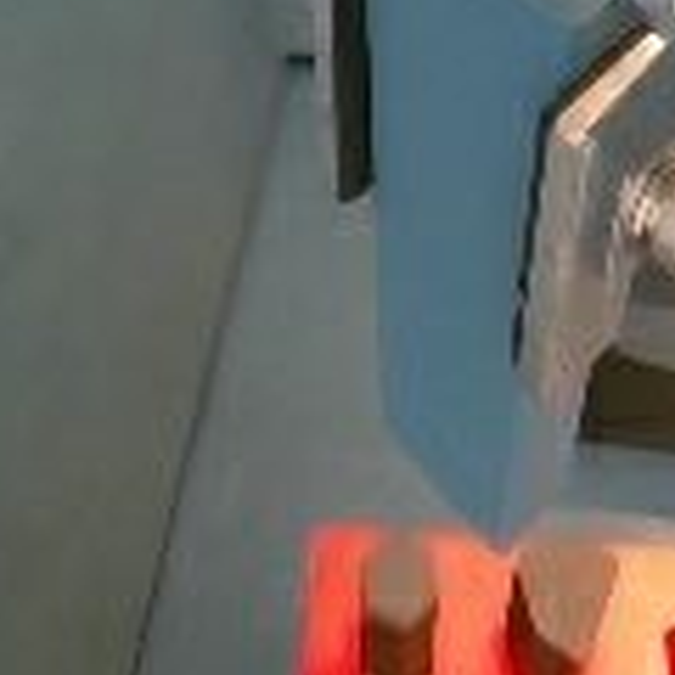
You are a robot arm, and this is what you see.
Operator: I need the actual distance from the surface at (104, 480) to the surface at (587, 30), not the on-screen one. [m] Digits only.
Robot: 0.377
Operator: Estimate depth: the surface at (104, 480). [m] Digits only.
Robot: 0.449
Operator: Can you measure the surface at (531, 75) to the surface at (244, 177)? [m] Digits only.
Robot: 0.478
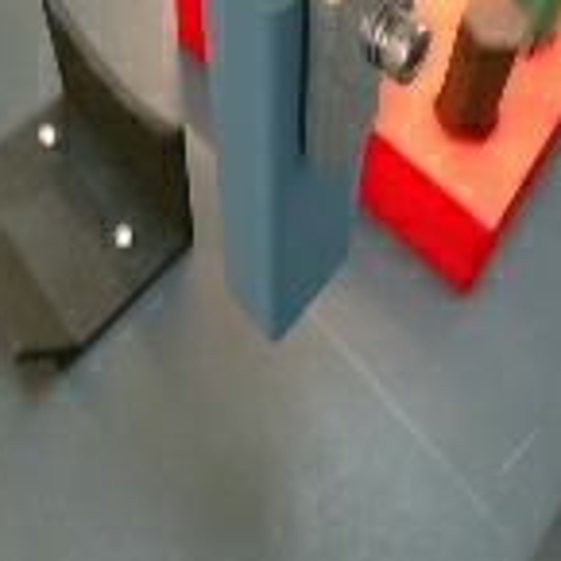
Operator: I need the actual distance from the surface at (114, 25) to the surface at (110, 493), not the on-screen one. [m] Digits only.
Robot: 0.246
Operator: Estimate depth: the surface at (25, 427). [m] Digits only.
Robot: 0.299
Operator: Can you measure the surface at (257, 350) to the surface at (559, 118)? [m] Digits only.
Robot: 0.191
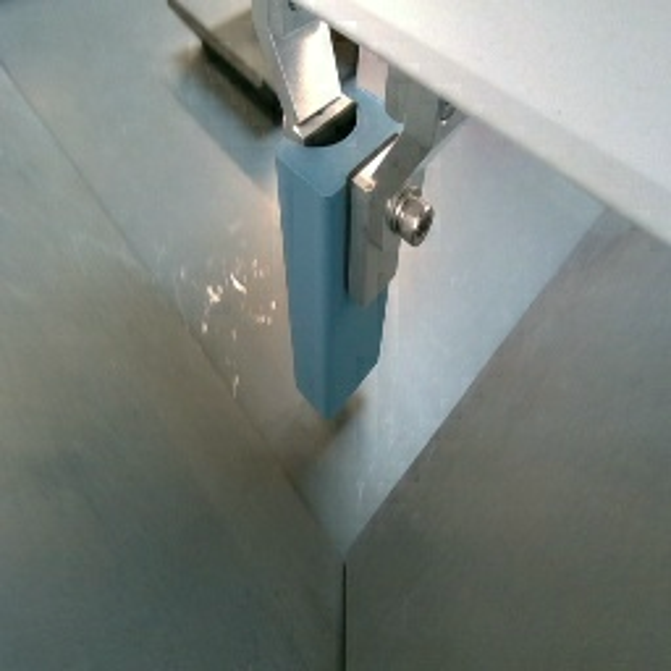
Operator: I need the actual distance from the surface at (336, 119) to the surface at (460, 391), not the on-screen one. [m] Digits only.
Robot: 0.138
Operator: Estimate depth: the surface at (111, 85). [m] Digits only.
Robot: 0.336
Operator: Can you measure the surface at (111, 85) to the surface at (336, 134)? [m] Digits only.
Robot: 0.292
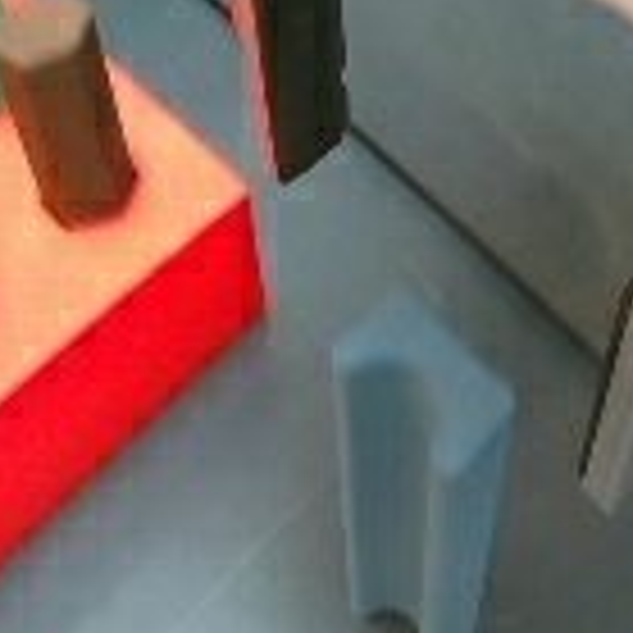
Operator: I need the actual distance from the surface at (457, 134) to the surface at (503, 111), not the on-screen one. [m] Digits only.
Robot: 0.023
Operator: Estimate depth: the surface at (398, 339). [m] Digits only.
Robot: 0.165
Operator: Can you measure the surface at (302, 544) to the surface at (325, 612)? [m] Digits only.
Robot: 0.022
